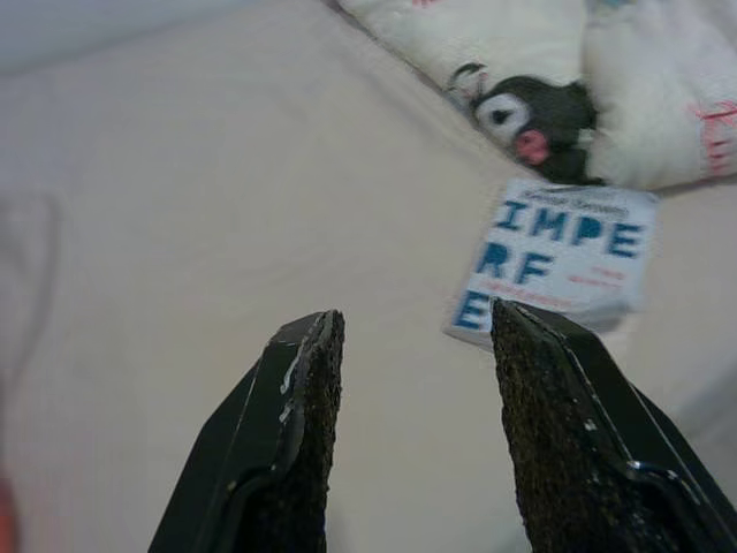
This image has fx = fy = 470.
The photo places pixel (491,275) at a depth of 442 mm.
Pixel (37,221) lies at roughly 538 mm from the camera.
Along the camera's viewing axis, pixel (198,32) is 834 mm out.
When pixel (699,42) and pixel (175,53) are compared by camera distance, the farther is pixel (175,53).
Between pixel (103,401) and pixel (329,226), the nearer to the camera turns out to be pixel (103,401).
